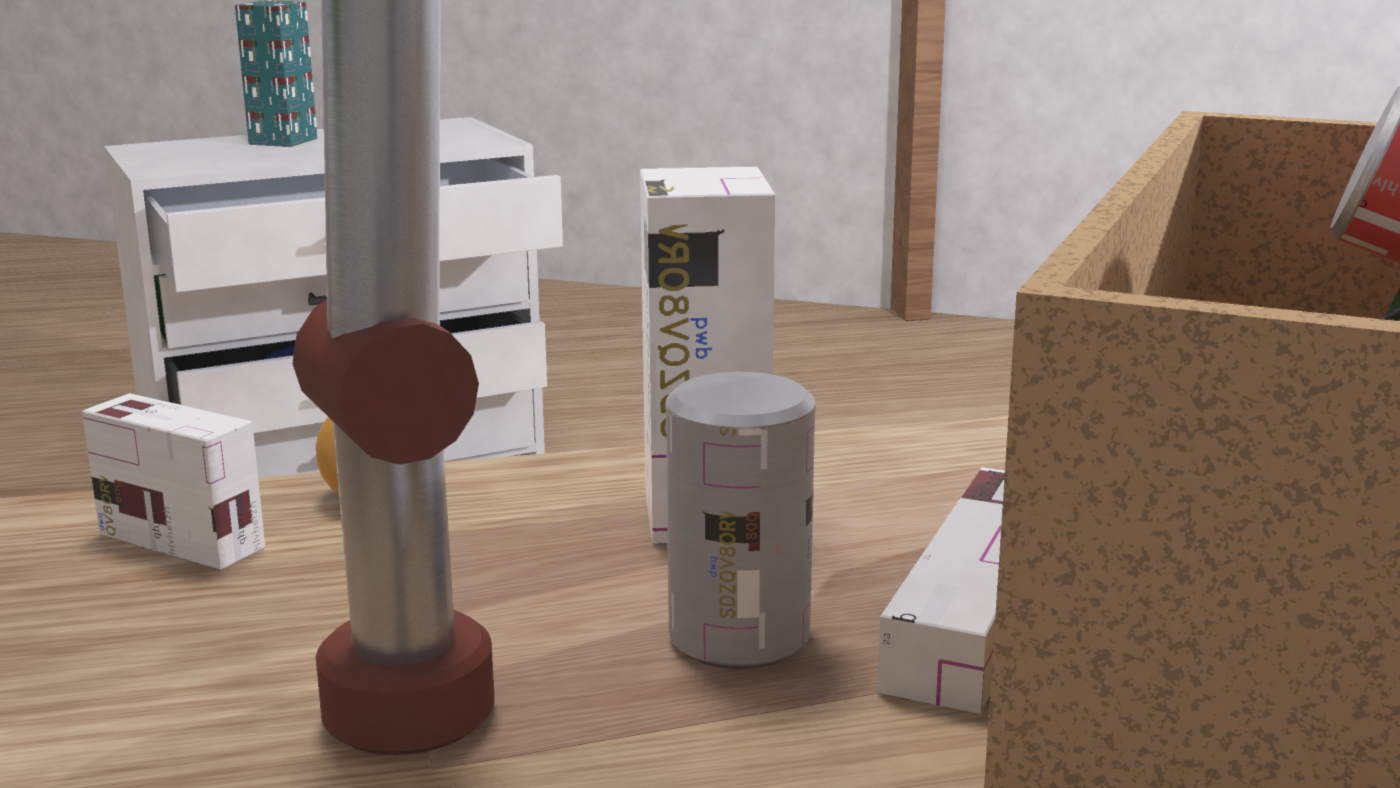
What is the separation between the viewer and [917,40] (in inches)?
126.91

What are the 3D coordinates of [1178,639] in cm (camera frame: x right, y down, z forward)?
(15.1, 7.8, 49.5)

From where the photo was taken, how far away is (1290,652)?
0.481m

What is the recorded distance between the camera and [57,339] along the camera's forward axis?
332.2 centimetres

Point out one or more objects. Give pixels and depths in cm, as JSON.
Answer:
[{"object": "can", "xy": [740, 518], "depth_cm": 67.5}]

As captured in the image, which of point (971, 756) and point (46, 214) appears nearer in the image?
point (971, 756)

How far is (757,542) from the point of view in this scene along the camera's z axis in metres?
0.680

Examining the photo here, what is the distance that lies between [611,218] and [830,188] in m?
0.536

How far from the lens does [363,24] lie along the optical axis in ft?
1.831

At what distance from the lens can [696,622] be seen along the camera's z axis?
2.294ft

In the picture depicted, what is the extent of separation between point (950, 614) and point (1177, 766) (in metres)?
0.172

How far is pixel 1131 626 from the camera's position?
500 millimetres

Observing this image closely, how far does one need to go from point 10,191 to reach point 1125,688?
4253 millimetres

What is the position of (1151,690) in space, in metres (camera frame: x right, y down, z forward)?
(0.145, 0.096, 0.504)

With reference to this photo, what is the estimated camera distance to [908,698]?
2.223ft

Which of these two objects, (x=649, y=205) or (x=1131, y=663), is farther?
(x=649, y=205)

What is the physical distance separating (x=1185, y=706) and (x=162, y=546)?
543 millimetres
